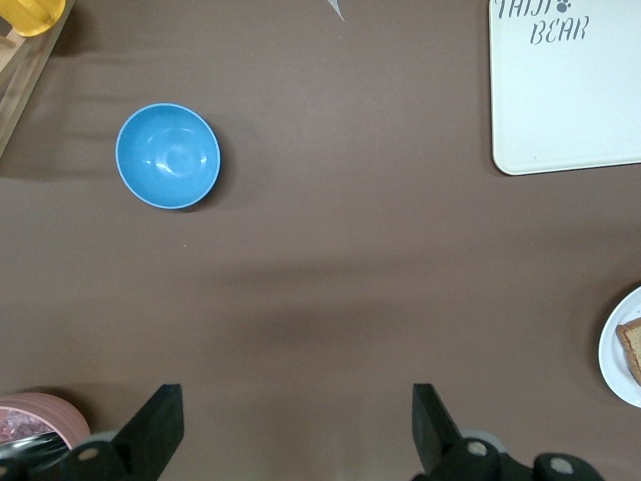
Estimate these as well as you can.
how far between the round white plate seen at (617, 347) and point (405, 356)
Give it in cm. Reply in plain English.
It comes to 33.5 cm.

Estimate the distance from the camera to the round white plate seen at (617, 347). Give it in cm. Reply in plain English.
Maybe 60.7 cm.

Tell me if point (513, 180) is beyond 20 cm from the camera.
Yes.

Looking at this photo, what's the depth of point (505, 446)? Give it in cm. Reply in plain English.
It's about 64.6 cm away.

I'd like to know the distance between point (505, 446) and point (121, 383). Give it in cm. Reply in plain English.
63.7 cm or so.

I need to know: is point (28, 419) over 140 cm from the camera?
No.

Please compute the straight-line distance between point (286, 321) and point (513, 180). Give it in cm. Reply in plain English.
That's roughly 40.1 cm.

